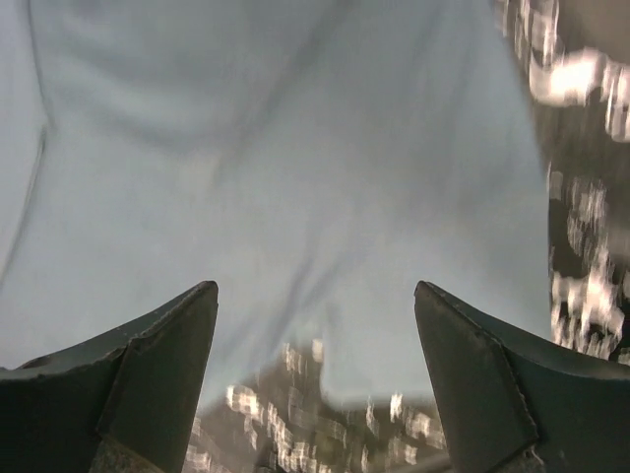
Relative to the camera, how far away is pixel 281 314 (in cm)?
33.1

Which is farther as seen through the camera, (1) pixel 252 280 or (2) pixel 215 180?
(1) pixel 252 280

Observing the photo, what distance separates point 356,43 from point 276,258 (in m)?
0.161

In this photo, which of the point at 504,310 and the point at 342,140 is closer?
the point at 342,140

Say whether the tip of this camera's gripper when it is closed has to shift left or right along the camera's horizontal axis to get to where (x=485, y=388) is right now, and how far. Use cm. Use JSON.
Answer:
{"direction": "right", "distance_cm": 4.0}

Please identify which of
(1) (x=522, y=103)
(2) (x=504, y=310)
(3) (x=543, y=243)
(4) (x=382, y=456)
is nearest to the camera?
(1) (x=522, y=103)

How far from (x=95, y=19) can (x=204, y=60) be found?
6.9cm

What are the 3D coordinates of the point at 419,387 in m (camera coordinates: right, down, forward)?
(0.093, 0.135, 0.352)

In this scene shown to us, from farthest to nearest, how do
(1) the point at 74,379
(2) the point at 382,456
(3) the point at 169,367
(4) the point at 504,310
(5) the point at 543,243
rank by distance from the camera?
(2) the point at 382,456, (4) the point at 504,310, (5) the point at 543,243, (3) the point at 169,367, (1) the point at 74,379

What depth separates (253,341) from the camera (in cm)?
35.5

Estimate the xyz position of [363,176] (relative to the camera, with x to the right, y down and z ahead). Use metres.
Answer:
(0.029, -0.042, 0.253)

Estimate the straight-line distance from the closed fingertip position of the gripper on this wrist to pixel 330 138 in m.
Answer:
0.126

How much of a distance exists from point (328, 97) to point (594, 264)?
0.691 feet

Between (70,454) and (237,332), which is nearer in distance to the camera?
(70,454)

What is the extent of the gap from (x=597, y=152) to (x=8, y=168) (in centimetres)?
41.0

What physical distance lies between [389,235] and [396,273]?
0.033m

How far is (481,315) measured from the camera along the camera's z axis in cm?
10.7

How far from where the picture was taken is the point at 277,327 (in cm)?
34.0

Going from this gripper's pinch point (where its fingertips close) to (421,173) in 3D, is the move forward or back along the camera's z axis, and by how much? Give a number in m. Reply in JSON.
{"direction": "forward", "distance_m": 0.097}

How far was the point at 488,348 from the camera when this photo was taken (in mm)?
86

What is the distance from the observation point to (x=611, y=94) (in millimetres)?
205

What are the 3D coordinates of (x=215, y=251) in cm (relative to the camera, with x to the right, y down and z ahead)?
(-8.3, 0.9, 30.6)

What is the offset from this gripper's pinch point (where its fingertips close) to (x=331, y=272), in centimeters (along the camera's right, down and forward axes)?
(1.1, 0.5, 14.9)

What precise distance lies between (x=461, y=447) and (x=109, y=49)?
276 millimetres

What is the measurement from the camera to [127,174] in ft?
0.924

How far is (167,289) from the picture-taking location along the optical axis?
337 mm

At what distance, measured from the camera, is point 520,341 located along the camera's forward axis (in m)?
0.087
